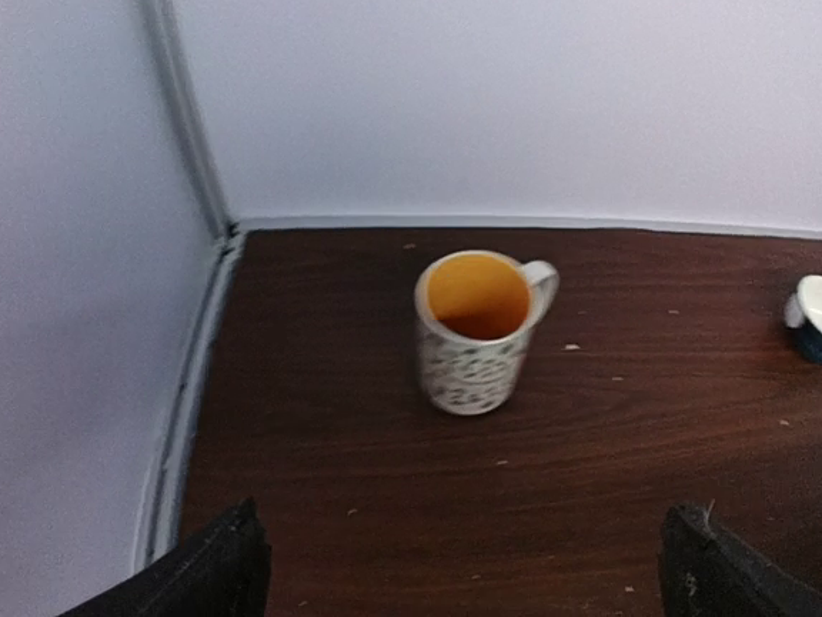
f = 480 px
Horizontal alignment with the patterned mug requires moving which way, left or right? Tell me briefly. My answer: right.
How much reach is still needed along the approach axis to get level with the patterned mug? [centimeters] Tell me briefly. 28.8 cm or so.
